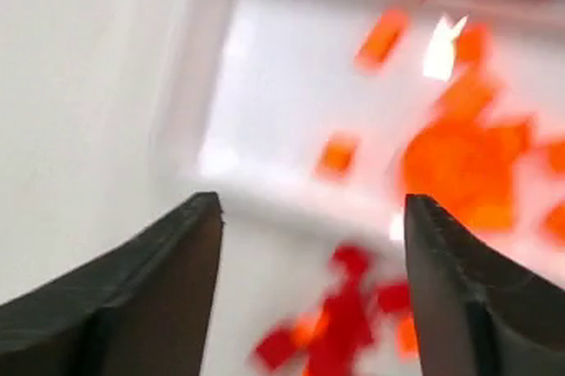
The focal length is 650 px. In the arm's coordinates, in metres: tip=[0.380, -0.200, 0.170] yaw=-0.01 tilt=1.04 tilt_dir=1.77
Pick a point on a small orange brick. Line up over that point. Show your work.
Small orange brick: at (391, 25)
Going straight down, the gripper lands at: (432, 208)
Error right in the picture: about -0.015 m
Error up in the picture: about 0.083 m
Picture right, in the arm's axes = (cos(yaw), sin(yaw)) = (cos(-0.01), sin(-0.01)) = (1.000, -0.010)
Picture up, in the arm's axes = (-sin(yaw), cos(yaw)) = (0.010, 1.000)
Move = error right * picture right + error up * picture up = -0.015 * (1.000, -0.010) + 0.083 * (0.010, 1.000) = (-0.014, 0.083) m
Target = tip + move = (0.380, -0.200) + (-0.014, 0.083) = (0.366, -0.117) m
Length of the move = sqrt((-0.014)^2 + 0.083^2) = 0.084 m
Lined up already (within 0.02 m)? 0.084 >= 0.02, so no
